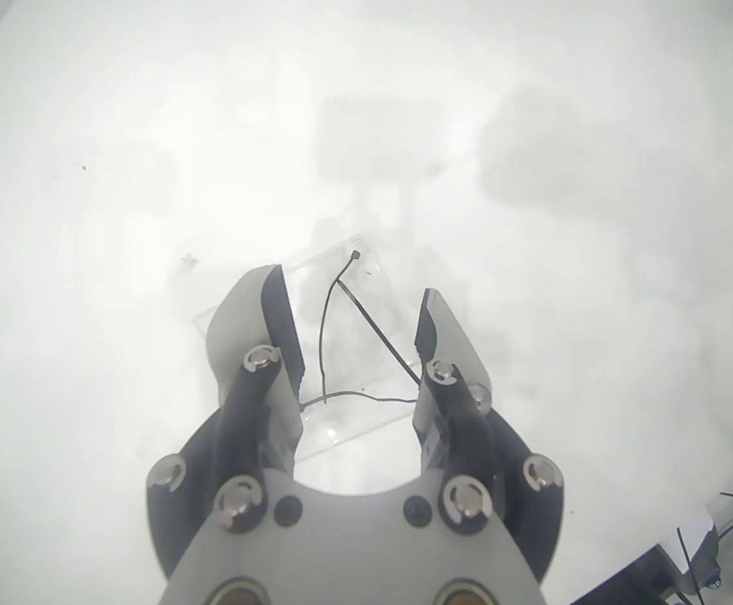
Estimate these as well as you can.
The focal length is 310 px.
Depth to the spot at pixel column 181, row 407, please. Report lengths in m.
The camera is 0.200 m from the spot at pixel column 181, row 407.

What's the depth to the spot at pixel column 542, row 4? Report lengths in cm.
It's 15.1 cm away.

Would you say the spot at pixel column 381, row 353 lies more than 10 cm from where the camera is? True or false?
true

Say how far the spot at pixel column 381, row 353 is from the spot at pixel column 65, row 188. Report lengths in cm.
Around 21.6 cm, point to point.

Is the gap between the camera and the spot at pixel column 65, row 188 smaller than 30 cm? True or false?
true

